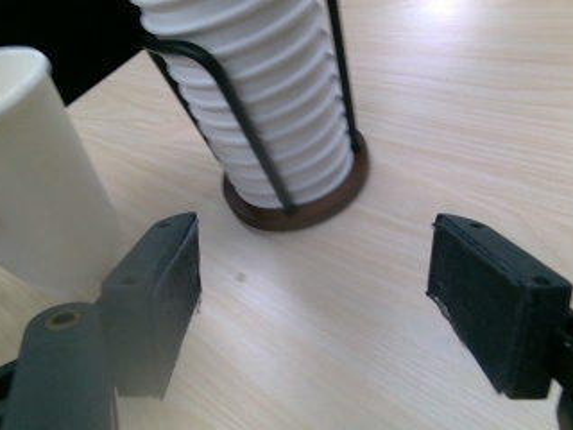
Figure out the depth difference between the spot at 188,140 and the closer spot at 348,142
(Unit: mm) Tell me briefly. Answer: By about 112 millimeters.
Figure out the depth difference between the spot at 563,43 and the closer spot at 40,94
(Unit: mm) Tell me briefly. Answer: By about 130 millimeters.
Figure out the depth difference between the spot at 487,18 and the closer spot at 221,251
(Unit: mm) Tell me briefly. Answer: By about 87 millimeters.
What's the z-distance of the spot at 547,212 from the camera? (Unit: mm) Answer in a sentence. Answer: The camera is 209 millimeters from the spot at 547,212.
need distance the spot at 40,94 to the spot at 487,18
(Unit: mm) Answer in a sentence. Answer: It comes to 360 millimeters.
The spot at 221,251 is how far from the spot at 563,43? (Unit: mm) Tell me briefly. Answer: Around 297 millimeters.
